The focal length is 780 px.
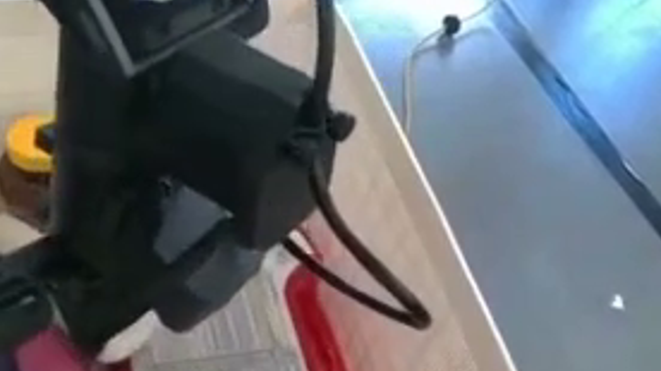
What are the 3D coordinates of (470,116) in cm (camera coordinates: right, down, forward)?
(41.4, -19.9, 240.8)

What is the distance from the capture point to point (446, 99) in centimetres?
244.8

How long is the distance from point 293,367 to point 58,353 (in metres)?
0.15

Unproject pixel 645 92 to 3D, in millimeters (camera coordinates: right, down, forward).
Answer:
(1017, -293, 2648)

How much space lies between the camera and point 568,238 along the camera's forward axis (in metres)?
2.10

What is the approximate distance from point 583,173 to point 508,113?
29.9 cm

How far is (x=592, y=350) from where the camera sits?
6.005 feet

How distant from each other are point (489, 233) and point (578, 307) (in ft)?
0.96

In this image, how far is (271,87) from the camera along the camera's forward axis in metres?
0.31

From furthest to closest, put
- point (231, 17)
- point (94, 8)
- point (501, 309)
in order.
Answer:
point (501, 309) → point (231, 17) → point (94, 8)

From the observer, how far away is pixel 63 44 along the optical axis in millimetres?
325

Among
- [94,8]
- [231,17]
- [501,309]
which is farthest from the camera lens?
[501,309]

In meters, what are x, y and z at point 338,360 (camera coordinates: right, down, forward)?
(0.005, 0.122, 0.535)

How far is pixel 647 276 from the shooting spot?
2042mm

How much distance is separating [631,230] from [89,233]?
2.01 meters

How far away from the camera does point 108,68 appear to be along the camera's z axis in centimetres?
29.8

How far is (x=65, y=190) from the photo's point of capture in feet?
1.19

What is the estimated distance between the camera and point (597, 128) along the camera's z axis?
2.46m

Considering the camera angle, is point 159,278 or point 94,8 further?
point 159,278

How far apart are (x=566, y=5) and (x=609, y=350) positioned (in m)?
1.52

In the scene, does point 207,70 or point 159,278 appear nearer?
point 207,70

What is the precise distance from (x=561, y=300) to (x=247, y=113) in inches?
69.21
